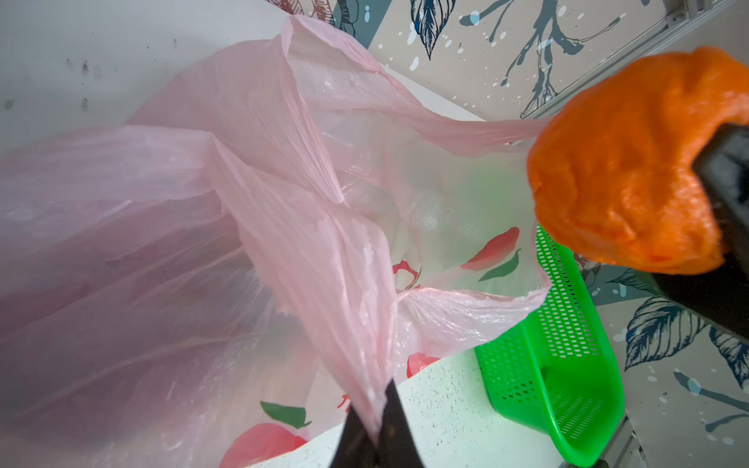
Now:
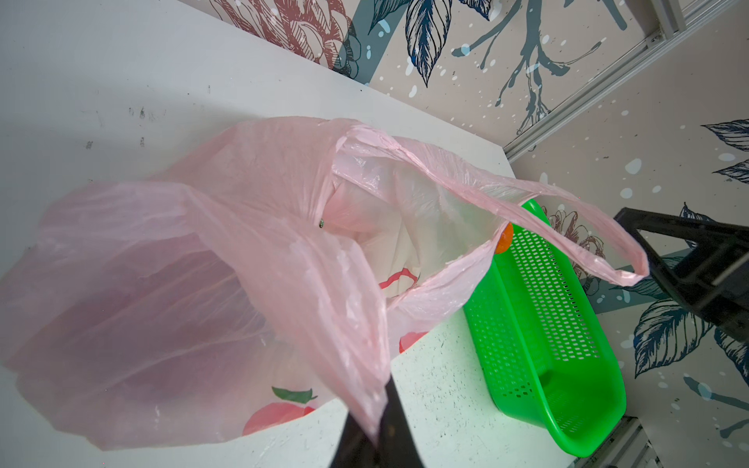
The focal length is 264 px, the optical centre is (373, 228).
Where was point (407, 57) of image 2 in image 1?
[410, 23]
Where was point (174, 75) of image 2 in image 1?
[129, 22]
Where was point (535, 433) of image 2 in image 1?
[531, 435]
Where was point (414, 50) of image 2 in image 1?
[419, 15]
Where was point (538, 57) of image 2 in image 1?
[552, 31]
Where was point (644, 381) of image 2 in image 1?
[633, 375]
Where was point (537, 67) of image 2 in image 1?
[550, 43]
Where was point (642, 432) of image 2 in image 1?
[627, 423]
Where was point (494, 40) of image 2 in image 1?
[506, 9]
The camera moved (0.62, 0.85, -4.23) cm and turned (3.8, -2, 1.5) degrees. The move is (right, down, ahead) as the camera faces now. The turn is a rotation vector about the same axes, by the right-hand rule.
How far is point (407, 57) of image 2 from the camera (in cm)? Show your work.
In image 1: (410, 23)
Lens distortion: small, but non-square pixels can throw off triangulation
Depth ~ 56.1 cm
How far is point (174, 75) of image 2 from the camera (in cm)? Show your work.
In image 1: (129, 22)
Lens distortion: small, but non-square pixels can throw off triangulation
Depth ~ 33.4 cm
